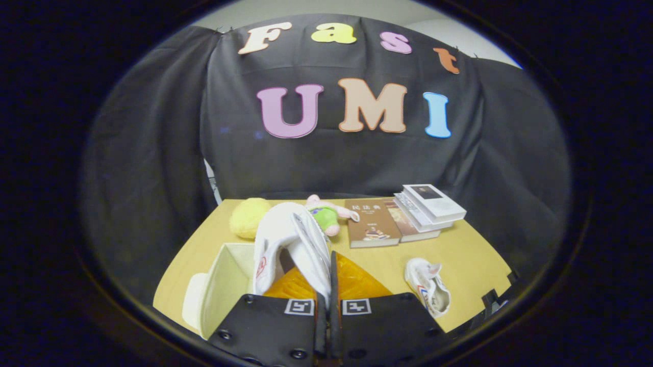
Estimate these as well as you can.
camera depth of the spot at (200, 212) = 67.7 cm
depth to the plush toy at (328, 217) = 50.9 cm
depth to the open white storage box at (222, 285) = 21.2 cm
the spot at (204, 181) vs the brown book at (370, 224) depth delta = 15.3 cm
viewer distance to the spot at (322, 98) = 68.4 cm
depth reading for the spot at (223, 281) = 22.3 cm
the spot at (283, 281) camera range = 9.3 cm
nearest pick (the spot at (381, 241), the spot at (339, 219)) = The spot at (381, 241)
